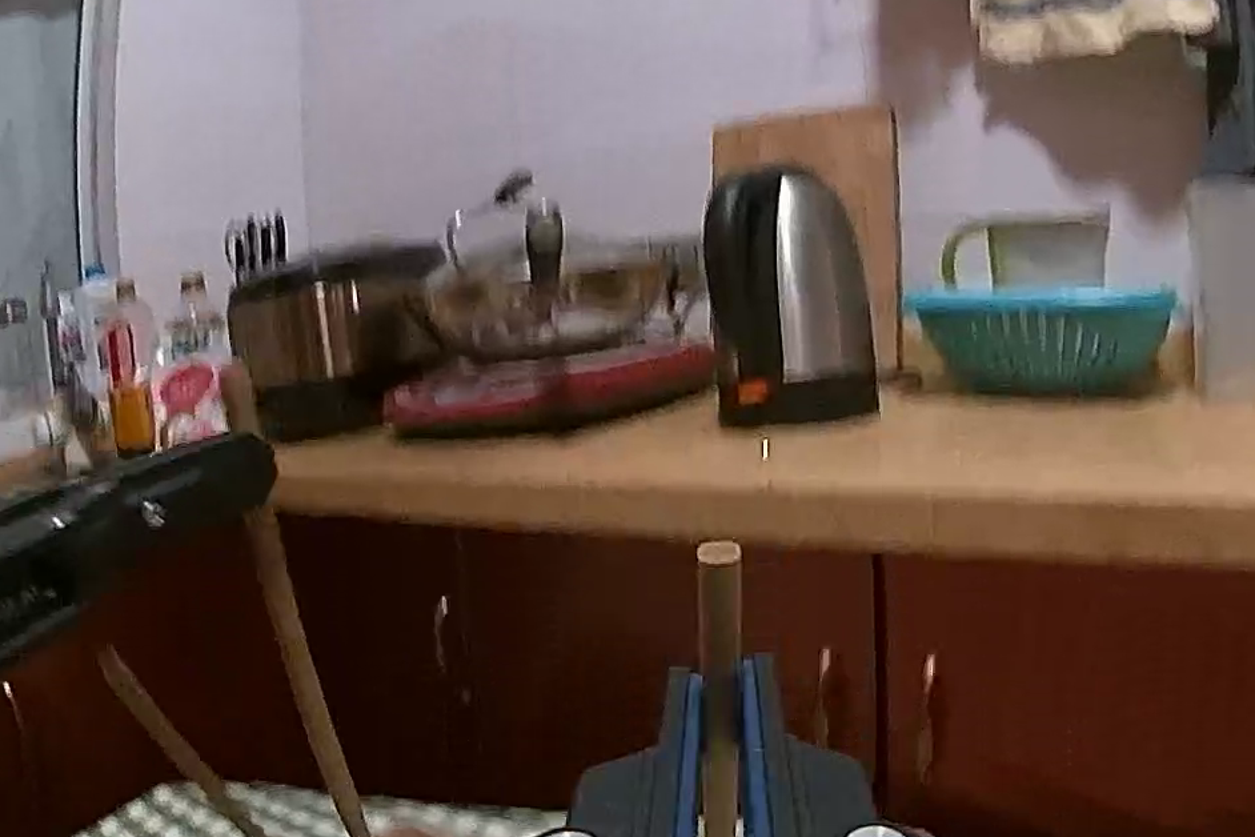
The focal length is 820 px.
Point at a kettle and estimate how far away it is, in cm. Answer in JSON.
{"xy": [781, 252], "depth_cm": 66.4}
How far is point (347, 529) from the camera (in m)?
0.755
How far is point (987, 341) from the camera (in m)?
0.742
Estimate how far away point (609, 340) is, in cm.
88.4
